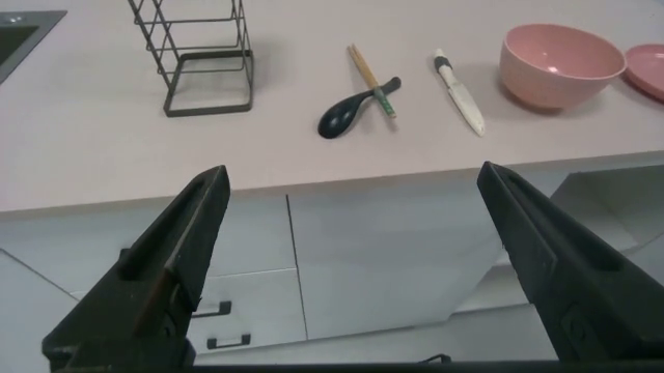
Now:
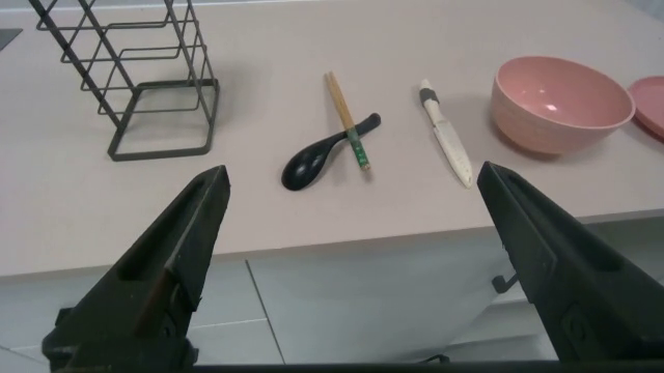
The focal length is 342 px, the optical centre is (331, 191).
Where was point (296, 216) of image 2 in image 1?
[332, 157]
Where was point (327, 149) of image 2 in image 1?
[356, 105]
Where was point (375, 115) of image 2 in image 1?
[396, 78]
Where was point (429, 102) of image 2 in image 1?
[443, 67]
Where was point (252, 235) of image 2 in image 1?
[296, 172]
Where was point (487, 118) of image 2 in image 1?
[495, 81]
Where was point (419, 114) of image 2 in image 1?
[434, 78]
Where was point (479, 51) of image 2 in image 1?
[487, 26]
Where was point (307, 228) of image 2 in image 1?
[343, 166]
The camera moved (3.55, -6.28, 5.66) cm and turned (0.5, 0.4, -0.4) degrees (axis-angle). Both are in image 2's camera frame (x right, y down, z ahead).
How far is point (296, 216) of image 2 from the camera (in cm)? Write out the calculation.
Same point in image 1: (332, 157)
Lens distortion: small
Without the rotation = (332, 157) rotated by (-0.5, -0.4, 0.4) degrees = (330, 160)
Disparity in y = 160 - 216 = -56 px
Pixels from centre = 160 - 191 = -31 px
Depth = (focal length × move down - pixels from centre × move ahead) / disparity = (342 × (-6.28) - (-31) × 5.66) / (-56) = (-2147.76 - (-175.46)) / (-56) = -1972.3 / (-56) = 35.2 cm
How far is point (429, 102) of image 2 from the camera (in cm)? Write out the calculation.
Same point in image 1: (443, 67)
Lens distortion: small
Without the rotation = (443, 67) rotated by (-0.5, -0.4, 0.4) degrees = (441, 71)
Disparity in y = 71 - 102 = -31 px
Pixels from centre = 71 - 191 = -120 px
Depth = (focal length × move down - pixels from centre × move ahead) / disparity = (342 × (-6.28) - (-120) × 5.66) / (-31) = (-2147.76 - (-679.2)) / (-31) = -1468.56 / (-31) = 47.4 cm
